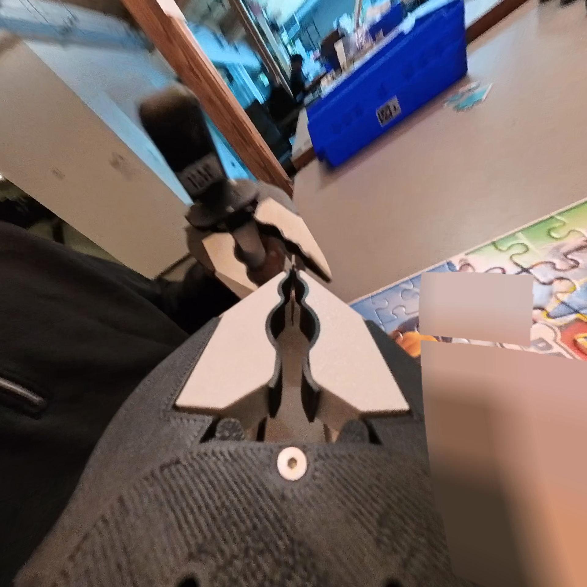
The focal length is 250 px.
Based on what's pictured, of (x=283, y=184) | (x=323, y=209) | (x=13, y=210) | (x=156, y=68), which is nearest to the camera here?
(x=323, y=209)

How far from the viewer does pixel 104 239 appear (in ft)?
12.774

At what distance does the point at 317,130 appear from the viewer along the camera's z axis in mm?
481

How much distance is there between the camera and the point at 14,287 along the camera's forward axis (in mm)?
243

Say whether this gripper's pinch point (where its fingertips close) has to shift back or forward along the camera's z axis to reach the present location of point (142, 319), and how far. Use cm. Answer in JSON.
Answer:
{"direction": "forward", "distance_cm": 17.0}

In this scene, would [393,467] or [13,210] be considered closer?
[393,467]

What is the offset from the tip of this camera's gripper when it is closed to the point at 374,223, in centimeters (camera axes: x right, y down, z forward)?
(10.1, -7.3, 15.4)

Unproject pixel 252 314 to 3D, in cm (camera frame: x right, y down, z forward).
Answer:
(-1.6, 0.8, 9.7)

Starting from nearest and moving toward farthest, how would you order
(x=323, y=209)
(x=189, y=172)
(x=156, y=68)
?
(x=189, y=172)
(x=323, y=209)
(x=156, y=68)

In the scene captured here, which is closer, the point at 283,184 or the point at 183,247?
the point at 283,184

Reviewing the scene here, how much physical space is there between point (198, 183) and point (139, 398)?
217mm

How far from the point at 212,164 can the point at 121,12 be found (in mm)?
6182

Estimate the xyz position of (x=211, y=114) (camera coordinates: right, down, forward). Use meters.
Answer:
(-0.544, -1.179, 1.625)

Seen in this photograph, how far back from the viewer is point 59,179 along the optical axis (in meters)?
3.377

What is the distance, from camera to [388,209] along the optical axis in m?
0.308

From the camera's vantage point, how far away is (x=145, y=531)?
4.1cm

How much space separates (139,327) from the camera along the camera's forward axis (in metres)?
0.311

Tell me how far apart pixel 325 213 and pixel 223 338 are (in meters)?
0.367

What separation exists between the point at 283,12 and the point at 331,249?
7002 mm

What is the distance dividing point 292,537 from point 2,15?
15.162ft

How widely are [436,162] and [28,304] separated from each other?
0.479m

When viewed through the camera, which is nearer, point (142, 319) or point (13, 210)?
point (142, 319)

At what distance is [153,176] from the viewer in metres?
3.542

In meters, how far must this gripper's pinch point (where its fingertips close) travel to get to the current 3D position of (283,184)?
1.926

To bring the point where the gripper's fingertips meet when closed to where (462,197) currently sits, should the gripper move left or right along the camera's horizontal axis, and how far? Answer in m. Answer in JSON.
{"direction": "right", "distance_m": 0.166}

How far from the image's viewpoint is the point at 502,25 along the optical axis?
47.6cm

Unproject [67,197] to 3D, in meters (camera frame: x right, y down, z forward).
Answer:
(-3.225, -1.372, 3.513)
